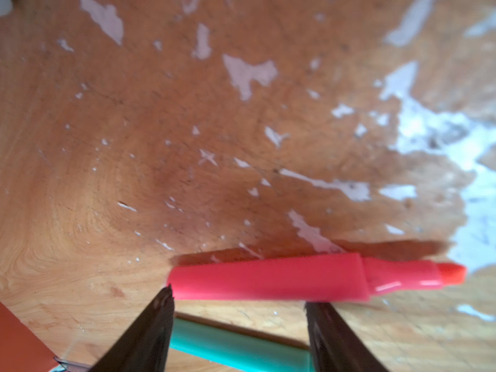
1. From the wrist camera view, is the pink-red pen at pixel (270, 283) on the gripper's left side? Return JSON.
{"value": false}
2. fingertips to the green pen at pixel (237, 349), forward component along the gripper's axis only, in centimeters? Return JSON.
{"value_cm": 0.6}
